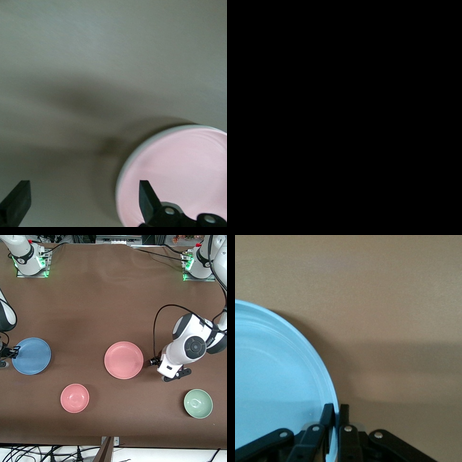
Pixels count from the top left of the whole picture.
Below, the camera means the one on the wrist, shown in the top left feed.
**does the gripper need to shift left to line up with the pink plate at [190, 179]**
no

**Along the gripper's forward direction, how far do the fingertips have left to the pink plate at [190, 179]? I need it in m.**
I'd say 0.101 m.

